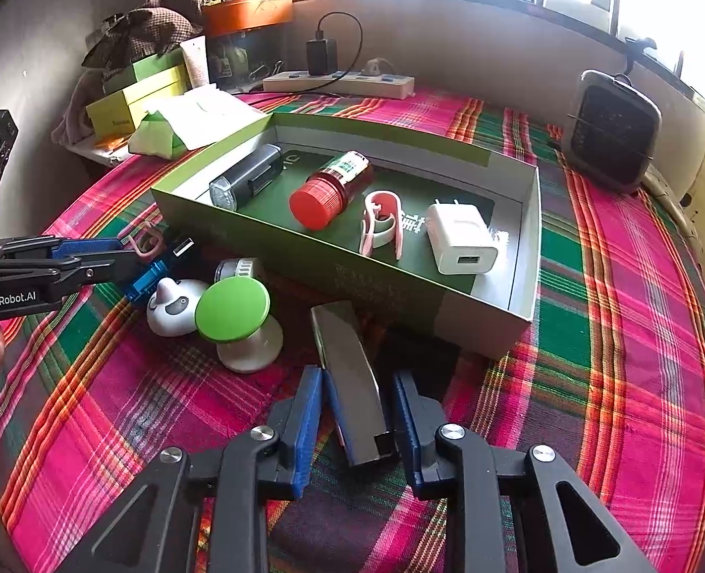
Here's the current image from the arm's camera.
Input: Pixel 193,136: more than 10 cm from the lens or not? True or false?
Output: true
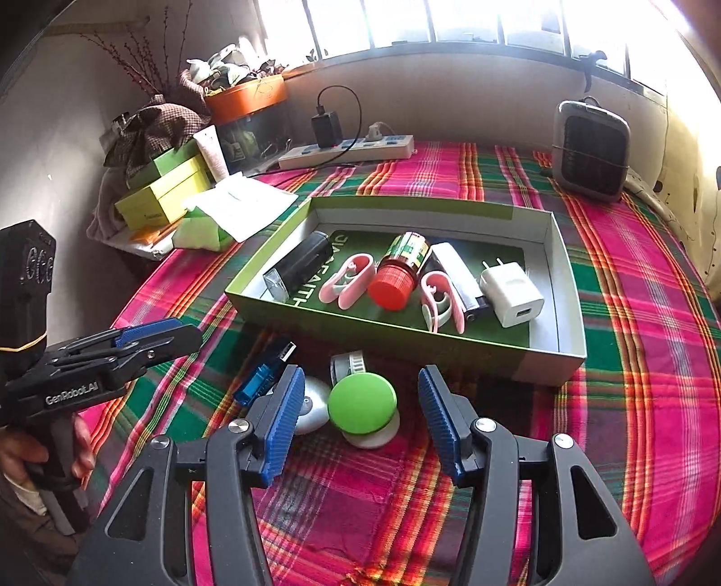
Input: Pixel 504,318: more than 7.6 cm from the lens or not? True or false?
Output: true
